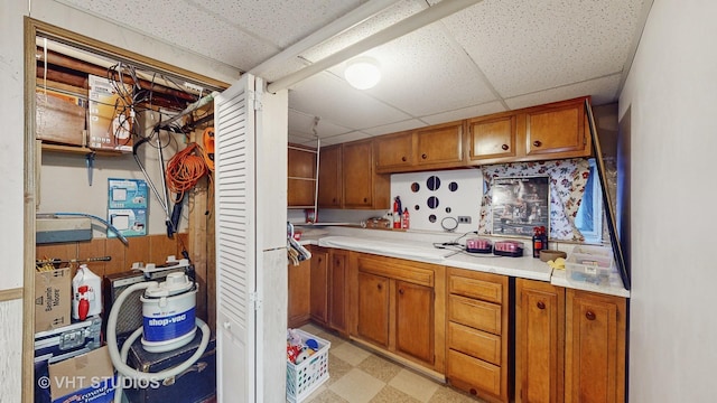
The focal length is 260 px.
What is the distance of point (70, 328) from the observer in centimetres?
153

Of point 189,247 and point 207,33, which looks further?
point 189,247

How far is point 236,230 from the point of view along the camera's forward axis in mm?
1362

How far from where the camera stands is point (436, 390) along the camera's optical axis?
197 cm

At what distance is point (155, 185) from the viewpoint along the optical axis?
7.06ft

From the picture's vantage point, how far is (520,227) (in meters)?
2.24

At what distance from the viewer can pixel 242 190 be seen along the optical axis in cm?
133

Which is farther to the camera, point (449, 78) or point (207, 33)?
point (449, 78)

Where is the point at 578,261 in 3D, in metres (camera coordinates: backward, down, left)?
(-1.62, 0.37, -1.36)

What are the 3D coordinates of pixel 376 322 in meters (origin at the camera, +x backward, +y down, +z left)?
(-2.42, 1.12, -0.17)

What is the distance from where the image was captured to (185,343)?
1.71 meters

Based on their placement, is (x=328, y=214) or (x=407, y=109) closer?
(x=407, y=109)

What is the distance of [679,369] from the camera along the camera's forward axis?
2.16 feet

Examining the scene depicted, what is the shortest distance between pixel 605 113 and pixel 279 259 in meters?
2.53

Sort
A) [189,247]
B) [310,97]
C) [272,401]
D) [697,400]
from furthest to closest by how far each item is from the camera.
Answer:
1. [189,247]
2. [310,97]
3. [272,401]
4. [697,400]

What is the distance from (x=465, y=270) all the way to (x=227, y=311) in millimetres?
1564

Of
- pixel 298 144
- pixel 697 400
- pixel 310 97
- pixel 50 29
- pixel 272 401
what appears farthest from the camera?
pixel 298 144

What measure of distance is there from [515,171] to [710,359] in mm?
1976

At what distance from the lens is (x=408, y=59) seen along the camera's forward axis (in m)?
1.34

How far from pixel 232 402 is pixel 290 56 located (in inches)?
70.8

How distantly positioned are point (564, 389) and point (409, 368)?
108cm

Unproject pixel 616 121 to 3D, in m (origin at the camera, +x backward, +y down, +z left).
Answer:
(-1.90, -0.58, -1.87)

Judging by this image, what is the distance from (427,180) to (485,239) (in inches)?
32.4
